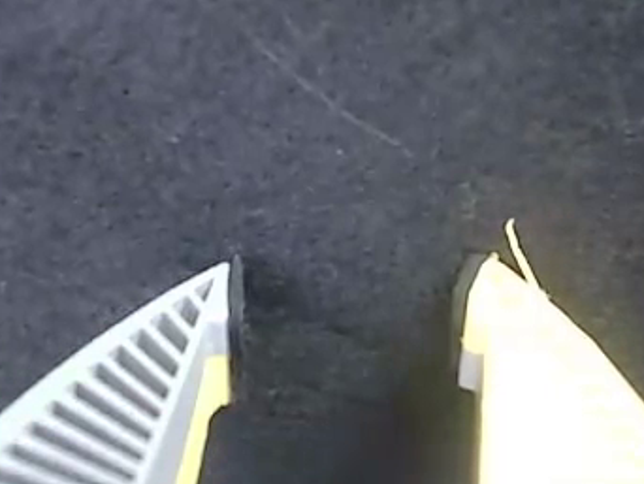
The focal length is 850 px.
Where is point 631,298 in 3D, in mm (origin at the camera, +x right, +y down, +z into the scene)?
(51, 9, 146)

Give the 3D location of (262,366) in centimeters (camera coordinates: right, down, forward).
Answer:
(-1.1, 2.2, 15.6)

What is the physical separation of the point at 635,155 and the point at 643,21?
2.1 cm

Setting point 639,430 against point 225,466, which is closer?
point 639,430

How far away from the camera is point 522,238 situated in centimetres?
14.3

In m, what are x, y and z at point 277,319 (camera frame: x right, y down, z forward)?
(-0.008, 0.013, 0.152)

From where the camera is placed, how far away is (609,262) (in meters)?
0.144

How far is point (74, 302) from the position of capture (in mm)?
153

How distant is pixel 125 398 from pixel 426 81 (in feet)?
0.219

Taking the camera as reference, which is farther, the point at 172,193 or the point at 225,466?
the point at 225,466

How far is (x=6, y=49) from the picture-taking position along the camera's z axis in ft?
0.445

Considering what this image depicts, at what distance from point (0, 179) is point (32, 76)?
0.064 ft

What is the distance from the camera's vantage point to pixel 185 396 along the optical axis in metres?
0.106

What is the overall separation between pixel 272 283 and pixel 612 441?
69 mm

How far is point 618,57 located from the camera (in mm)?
131

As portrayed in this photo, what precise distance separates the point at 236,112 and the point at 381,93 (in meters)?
0.024

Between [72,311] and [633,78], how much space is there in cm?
10.2

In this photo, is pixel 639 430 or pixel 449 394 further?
pixel 449 394

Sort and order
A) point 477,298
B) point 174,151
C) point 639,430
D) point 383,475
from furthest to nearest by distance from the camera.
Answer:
point 383,475
point 174,151
point 477,298
point 639,430

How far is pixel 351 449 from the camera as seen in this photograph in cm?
16.1

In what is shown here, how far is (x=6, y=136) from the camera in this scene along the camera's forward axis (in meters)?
0.141

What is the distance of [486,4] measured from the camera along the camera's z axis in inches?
5.08

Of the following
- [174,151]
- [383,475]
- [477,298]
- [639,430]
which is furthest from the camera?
[383,475]
